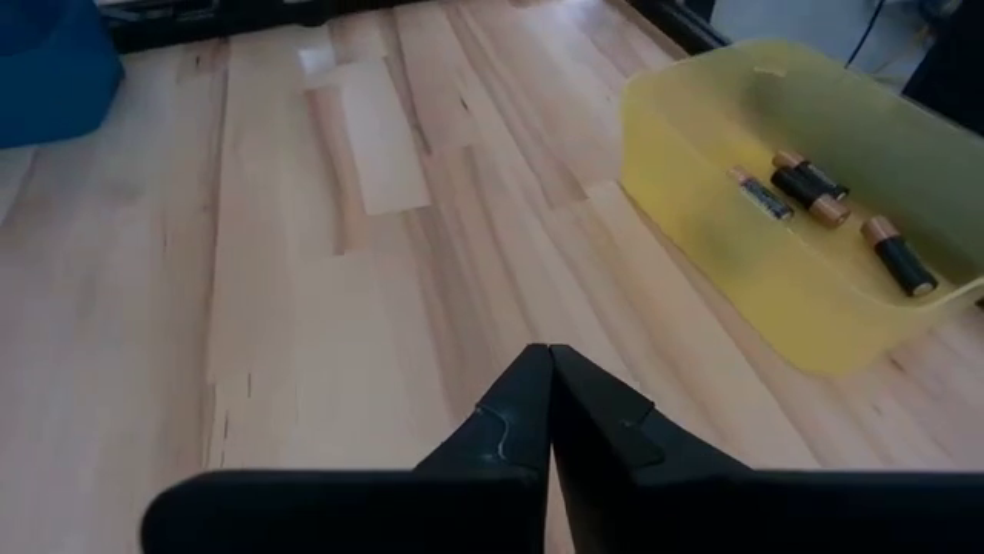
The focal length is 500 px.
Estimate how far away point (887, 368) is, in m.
0.236
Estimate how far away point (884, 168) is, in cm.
27.7
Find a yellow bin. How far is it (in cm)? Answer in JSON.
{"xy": [754, 99], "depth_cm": 32.7}
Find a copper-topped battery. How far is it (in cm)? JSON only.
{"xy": [914, 277], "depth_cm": 25.3}
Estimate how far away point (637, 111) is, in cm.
27.6
